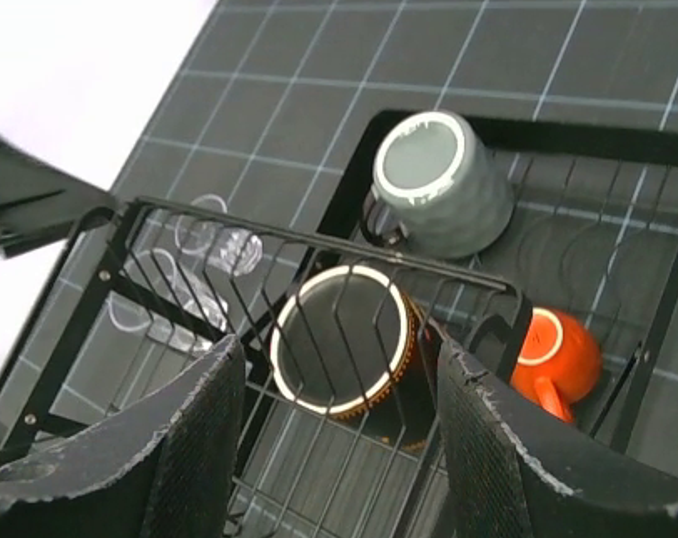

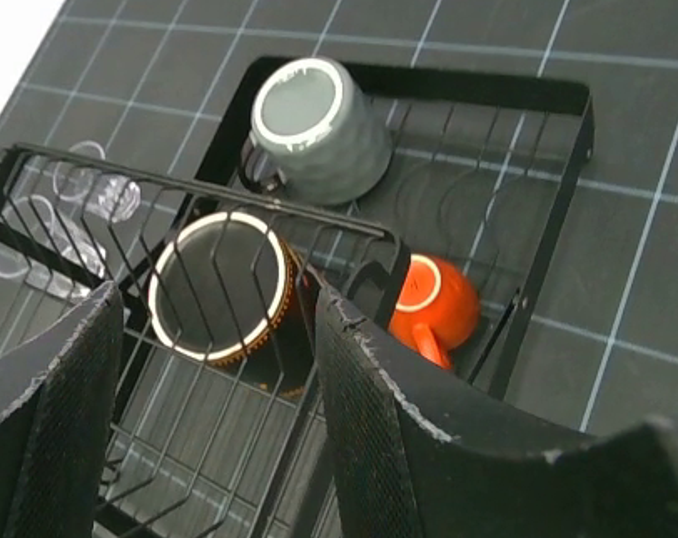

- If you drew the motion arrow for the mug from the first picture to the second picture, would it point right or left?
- Left
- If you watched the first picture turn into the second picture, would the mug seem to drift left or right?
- Left
